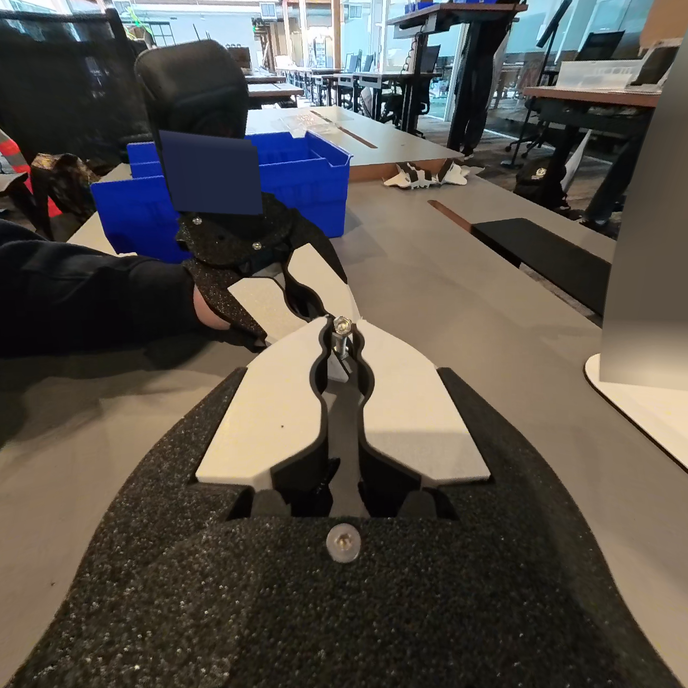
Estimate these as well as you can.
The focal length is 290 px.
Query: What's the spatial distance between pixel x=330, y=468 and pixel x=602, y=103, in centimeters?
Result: 214.6cm
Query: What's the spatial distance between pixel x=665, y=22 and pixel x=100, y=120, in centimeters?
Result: 221.1cm
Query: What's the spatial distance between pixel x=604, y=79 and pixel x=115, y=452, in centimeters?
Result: 233.0cm
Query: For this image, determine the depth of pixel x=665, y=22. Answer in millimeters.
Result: 1146mm
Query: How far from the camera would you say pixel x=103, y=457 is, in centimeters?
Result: 18.9cm
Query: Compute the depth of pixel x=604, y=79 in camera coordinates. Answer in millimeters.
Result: 1418mm
